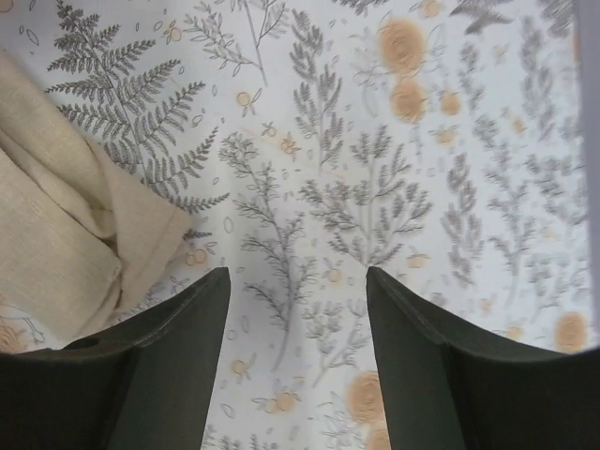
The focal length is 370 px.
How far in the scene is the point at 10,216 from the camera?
0.673 feet

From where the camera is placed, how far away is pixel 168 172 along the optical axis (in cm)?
22.8

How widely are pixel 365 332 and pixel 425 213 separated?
0.331 feet

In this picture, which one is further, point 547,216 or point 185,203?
point 547,216

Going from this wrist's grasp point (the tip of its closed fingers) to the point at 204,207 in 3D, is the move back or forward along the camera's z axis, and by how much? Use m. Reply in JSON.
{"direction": "forward", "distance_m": 0.086}

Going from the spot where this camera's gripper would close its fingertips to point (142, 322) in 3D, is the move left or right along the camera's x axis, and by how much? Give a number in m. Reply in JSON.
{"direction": "left", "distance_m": 0.037}

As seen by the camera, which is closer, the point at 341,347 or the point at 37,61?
the point at 37,61

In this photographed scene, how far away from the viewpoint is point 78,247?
0.705 feet

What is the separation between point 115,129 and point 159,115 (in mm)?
27

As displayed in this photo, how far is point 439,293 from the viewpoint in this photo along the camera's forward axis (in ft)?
0.943

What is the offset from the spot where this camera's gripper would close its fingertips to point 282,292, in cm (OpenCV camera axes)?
(-1.1, 2.4, 10.2)

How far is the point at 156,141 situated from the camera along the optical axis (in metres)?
0.226

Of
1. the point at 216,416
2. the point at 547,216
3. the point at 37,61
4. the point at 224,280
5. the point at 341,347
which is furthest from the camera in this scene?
the point at 547,216

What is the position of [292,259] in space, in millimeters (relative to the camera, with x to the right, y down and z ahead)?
(-5, 21, 253)

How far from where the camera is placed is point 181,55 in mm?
229

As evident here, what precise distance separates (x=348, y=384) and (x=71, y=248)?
20.4 cm

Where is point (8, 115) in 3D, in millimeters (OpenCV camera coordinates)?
(-163, -63, 204)

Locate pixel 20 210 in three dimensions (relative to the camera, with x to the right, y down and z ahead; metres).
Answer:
(-0.159, -0.011, 0.206)

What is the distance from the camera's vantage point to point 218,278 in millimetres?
130

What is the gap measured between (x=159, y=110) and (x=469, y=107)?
0.761 feet

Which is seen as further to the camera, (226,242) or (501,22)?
(501,22)

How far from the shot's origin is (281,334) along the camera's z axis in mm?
252

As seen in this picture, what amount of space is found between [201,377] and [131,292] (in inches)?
5.44

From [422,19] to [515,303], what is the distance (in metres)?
0.242

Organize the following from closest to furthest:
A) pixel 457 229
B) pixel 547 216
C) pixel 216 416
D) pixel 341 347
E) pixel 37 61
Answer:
pixel 37 61 < pixel 216 416 < pixel 341 347 < pixel 457 229 < pixel 547 216

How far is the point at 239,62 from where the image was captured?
239mm

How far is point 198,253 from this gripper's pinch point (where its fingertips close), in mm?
107
